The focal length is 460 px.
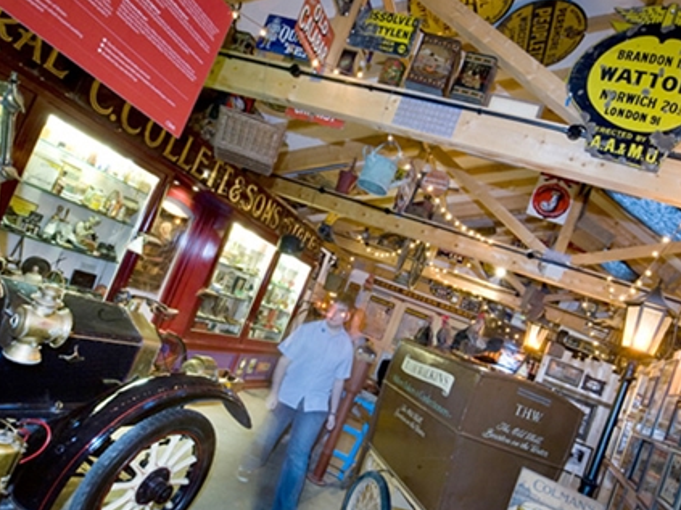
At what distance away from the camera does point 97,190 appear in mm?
5339

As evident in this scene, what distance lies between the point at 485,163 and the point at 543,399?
6.77 meters

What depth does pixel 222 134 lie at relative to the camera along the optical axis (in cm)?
527

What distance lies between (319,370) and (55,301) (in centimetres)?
218

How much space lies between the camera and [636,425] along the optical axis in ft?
22.5

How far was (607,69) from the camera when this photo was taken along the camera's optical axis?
376 cm

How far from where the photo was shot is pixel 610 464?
7390 millimetres

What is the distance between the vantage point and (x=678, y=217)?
8076mm

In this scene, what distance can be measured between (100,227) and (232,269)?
281 centimetres

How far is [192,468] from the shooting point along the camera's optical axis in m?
3.04

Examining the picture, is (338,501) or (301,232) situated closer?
(338,501)

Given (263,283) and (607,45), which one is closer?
(607,45)

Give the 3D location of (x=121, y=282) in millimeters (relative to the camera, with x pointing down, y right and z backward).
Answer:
(349, -2698, -5665)

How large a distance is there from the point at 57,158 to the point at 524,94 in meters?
6.13

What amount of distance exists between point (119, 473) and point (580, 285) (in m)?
7.65

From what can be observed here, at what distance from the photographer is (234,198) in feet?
23.1

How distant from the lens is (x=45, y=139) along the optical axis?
472 cm

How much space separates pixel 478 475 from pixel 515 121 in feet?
9.61

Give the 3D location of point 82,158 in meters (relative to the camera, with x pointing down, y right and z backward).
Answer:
(-1.04, -2.81, -5.10)

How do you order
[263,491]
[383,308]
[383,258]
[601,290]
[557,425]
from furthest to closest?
1. [383,308]
2. [383,258]
3. [601,290]
4. [263,491]
5. [557,425]

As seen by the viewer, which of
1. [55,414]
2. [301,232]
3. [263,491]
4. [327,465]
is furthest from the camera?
[301,232]

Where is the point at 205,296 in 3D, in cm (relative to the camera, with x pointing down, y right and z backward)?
(68, -214, -726)

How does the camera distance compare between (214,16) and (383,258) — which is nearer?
(214,16)
